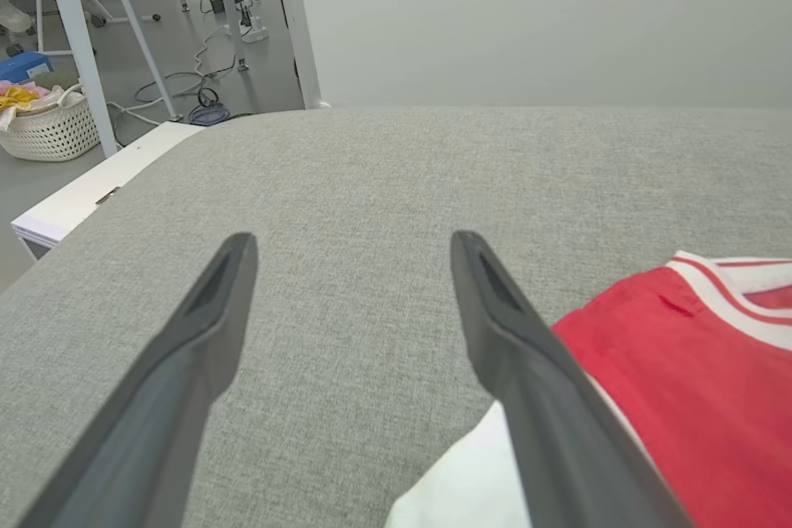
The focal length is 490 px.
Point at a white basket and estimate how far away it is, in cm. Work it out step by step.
Position in the image: (50, 134)
Edges: (38, 112), (51, 160)
Apparent span = √((51 − 38)² + (160 − 112)²) = 50 px
Physical span ≈ 12.6 cm
Distance = focal length × physical span ÷ apparent span = 490 × 12.6 ÷ 50 = 123.5 cm
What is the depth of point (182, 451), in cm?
6.9
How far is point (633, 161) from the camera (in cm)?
27.4
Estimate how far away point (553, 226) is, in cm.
24.1
